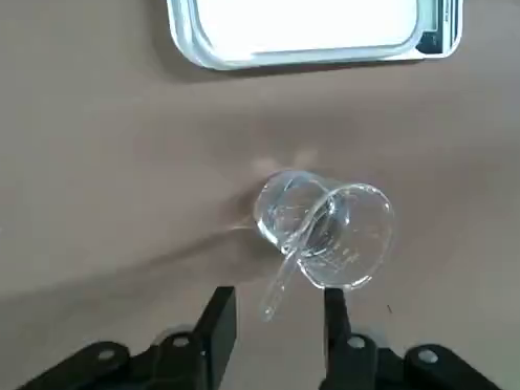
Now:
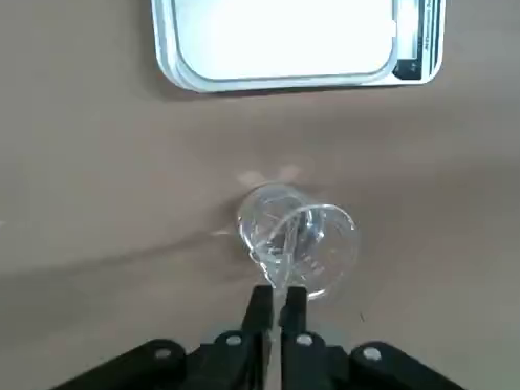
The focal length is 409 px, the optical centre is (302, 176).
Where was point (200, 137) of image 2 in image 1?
[215, 123]
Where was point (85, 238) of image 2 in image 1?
[93, 242]
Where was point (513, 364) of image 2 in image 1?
out of view
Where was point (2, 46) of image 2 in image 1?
out of view
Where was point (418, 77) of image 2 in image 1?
[440, 50]
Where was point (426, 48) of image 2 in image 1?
[446, 20]
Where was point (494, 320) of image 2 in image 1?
[515, 304]
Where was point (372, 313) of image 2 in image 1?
[399, 306]
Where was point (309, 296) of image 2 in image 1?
[348, 289]
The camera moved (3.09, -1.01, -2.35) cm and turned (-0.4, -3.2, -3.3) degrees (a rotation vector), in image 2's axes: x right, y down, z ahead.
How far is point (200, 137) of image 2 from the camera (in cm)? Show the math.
In image 1: (215, 123)
Lens distortion: small
With the camera's turn undone = (215, 123) rotated by (0.4, 3.2, 3.3) degrees = (242, 116)
Shift in x = 242 − 200 = 42 px
Pixels from centre = 242 − 302 = -60 px
Depth = (focal length × move right − pixels from centre × move ahead) ÷ shift = (409 × 3.09 − (-60) × (-2.35)) ÷ 42 = (1263.81 − 141) ÷ 42 = 1122.81 ÷ 42 = 26.7 cm
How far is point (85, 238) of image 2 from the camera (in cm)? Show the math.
In image 1: (93, 242)
Lens distortion: small
With the camera's turn undone = (93, 242) rotated by (0.4, 3.2, 3.3) degrees = (118, 226)
Shift in x = 118 − 85 = 33 px
Pixels from centre = 118 − 302 = -184 px
Depth = (focal length × move right − pixels from centre × move ahead) ÷ shift = (409 × 3.09 − (-184) × (-2.35)) ÷ 33 = (1263.81 − 432.4) ÷ 33 = 831.41 ÷ 33 = 25.2 cm
